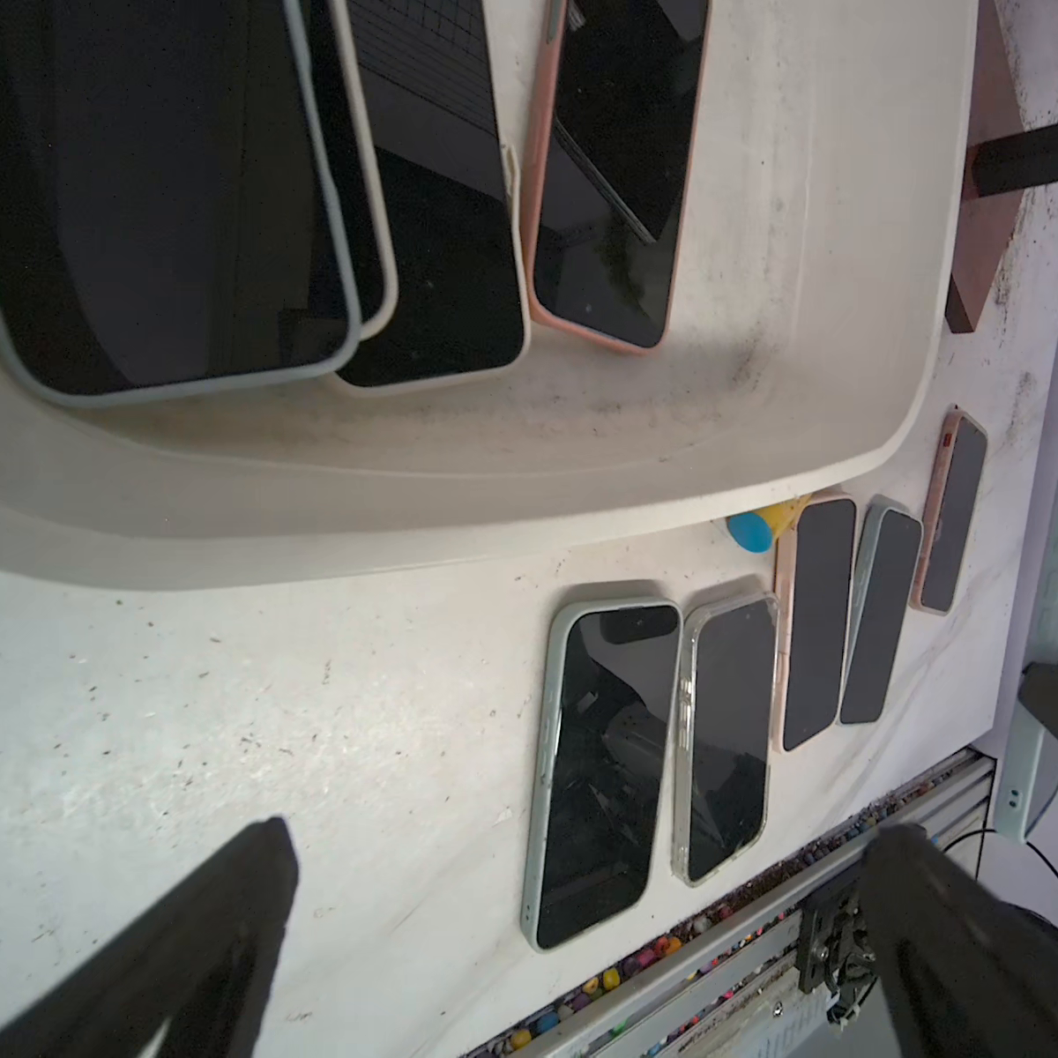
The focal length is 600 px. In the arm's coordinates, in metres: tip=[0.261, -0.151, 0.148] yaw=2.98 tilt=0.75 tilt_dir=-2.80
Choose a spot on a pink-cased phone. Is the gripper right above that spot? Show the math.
Pink-cased phone: at (608, 172)
Going straight down, the gripper lands at: (331, 638)
Error right in the picture ~ 0.108 m
Error up in the picture ~ 0.158 m
Picture right, in the arm's axes = (cos(yaw), sin(yaw)) = (cos(2.98), sin(2.98)) = (-0.987, 0.161)
Picture up, in the arm's axes = (-sin(yaw), cos(yaw)) = (-0.161, -0.987)
Move = error right * picture right + error up * picture up = 0.108 * (-0.987, 0.161) + 0.158 * (-0.161, -0.987) = (-0.132, -0.139) m
Target = tip + move = (0.261, -0.151) + (-0.132, -0.139) = (0.129, -0.290) m
Length of the move = sqrt((-0.132)**2 + (-0.139)**2) = 0.192 m
Lined up (within 0.02 m)? 0.192 >= 0.02, so no
